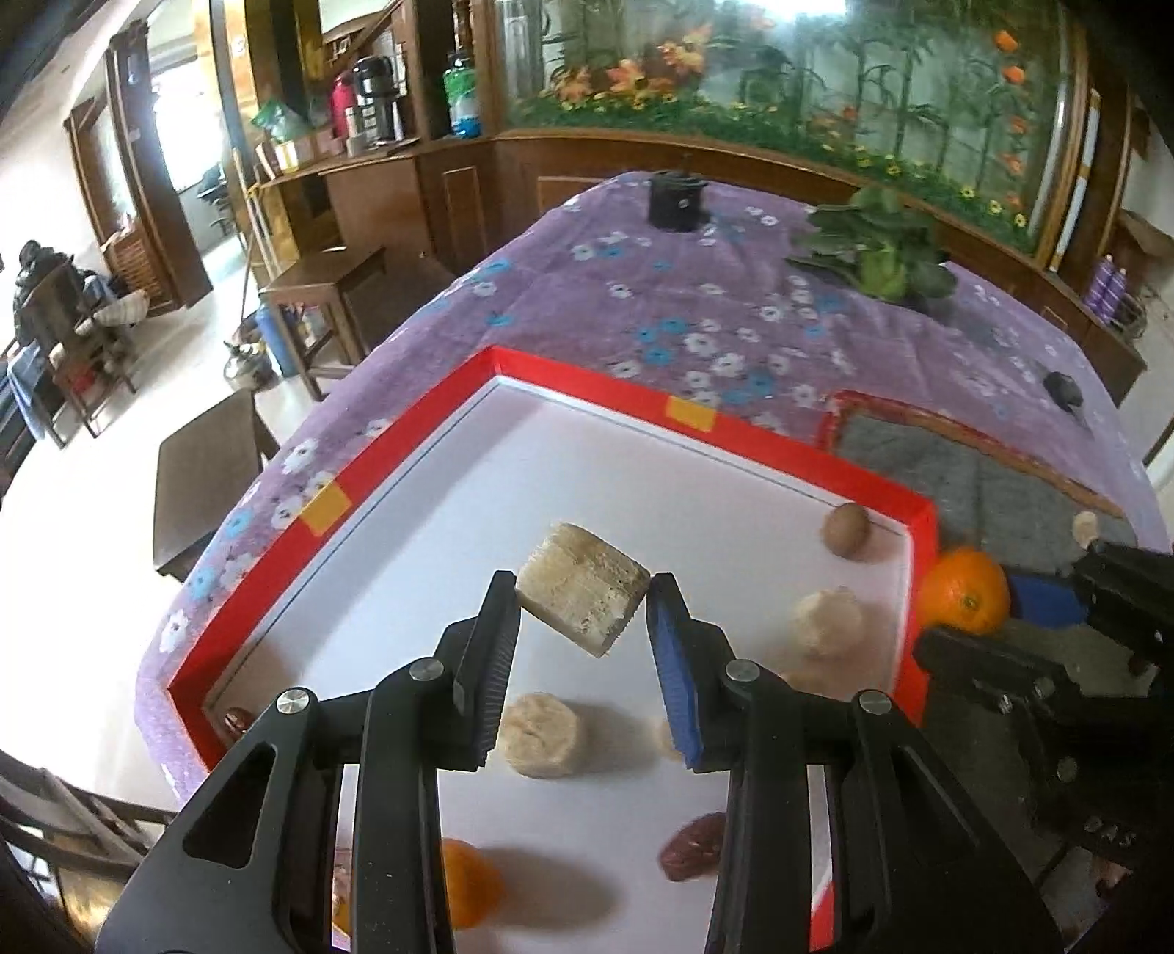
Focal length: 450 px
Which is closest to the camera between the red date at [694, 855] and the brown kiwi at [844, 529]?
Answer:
red date
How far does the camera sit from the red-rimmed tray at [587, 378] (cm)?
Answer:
23.6
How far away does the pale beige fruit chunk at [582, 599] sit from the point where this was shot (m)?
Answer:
0.104
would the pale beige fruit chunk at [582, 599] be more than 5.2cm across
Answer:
no
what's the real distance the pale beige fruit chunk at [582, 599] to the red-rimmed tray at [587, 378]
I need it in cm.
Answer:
15.5
